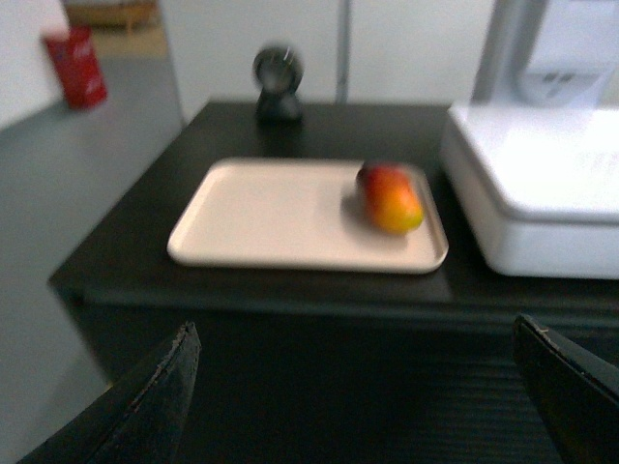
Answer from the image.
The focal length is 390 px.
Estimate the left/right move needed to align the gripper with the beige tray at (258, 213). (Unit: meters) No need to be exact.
left 0.08
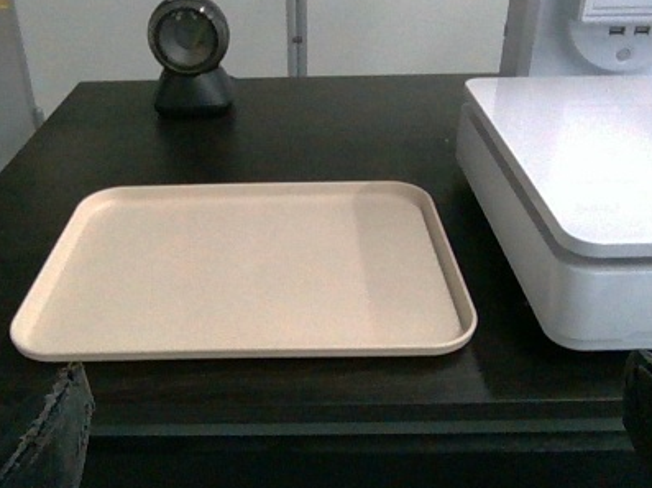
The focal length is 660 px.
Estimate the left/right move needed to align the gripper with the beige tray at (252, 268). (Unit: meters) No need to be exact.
left 0.04
